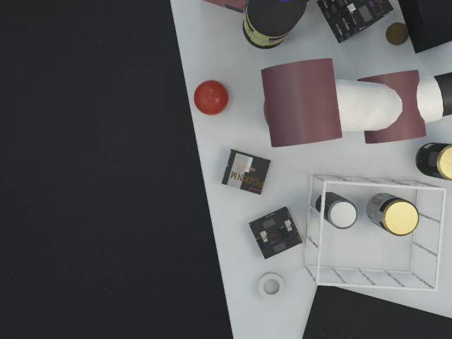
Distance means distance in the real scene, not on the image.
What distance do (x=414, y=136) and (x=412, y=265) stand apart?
36.5cm

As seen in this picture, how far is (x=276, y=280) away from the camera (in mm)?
1177

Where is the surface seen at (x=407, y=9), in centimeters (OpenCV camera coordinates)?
(34.1, -30.0, 113.2)

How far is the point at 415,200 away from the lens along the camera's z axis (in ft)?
3.899

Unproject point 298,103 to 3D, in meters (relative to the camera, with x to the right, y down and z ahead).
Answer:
(0.092, -0.084, 0.764)

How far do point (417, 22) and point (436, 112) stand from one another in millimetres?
250

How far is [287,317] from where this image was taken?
1202 mm

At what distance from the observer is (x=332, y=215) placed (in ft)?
3.461

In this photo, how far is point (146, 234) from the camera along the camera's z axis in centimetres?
204.2

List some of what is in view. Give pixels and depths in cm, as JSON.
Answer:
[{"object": "can", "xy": [393, 214], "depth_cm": 106.9}]

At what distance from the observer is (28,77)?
6.558 ft

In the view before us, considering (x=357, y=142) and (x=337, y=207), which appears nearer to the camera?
(x=337, y=207)

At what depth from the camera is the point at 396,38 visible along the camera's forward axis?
1132 millimetres

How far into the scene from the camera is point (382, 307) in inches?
46.96

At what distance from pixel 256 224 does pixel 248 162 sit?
0.121 meters

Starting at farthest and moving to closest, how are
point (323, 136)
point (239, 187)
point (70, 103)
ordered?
point (70, 103)
point (239, 187)
point (323, 136)

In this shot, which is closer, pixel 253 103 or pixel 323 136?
pixel 323 136

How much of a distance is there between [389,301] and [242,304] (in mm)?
291
